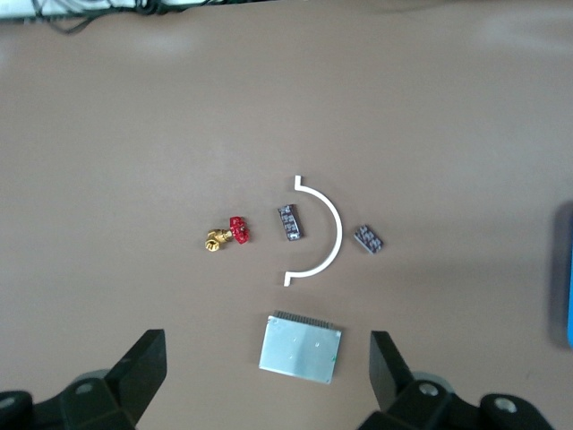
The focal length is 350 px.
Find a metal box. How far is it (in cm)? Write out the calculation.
Pixel: (299, 344)
Opposite edges: (264, 339), (337, 354)
Size in the image = √((337 − 264)² + (354 − 339)²) = 75 px
Real size ≈ 13.1 cm
Depth = focal length × real size ÷ size in the image = 350 × 13.1 ÷ 75 = 61.1 cm
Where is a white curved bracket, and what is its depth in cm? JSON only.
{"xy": [299, 187], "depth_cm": 61.6}
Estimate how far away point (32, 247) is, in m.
0.69
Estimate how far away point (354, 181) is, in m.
0.62
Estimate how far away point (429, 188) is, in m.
0.61
